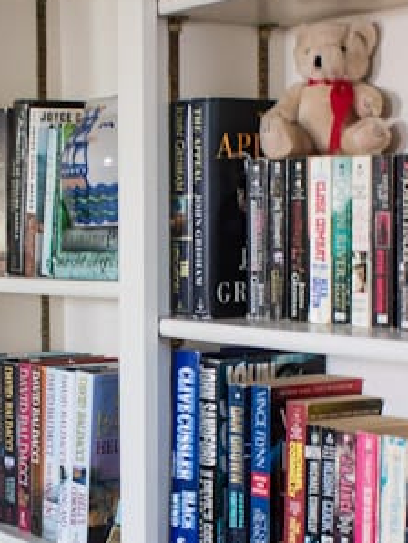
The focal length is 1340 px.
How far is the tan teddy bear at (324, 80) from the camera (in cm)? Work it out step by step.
Opposite edges: (329, 20), (329, 155)
Actual size ≈ 15.2 cm
Size in the image = 155 − 20 = 135 px
Depth = focal length × actual size / size in the image = 1340 × 15.2 / 135 = 150.9 cm
